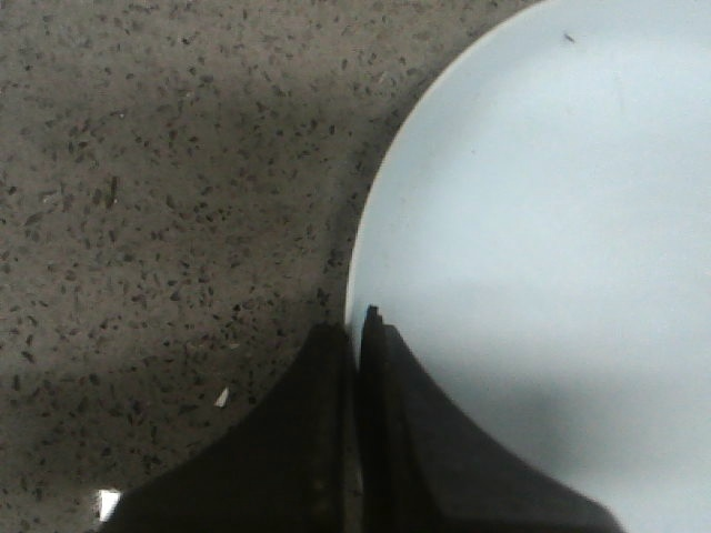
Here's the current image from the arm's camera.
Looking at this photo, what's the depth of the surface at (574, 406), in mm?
153 mm

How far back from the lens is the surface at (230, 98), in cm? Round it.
15 cm

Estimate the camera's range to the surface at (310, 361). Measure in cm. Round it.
10 cm

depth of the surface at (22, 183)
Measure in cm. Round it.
14 cm

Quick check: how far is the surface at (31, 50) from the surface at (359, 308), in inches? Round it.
4 in

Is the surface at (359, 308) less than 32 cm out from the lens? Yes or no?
yes

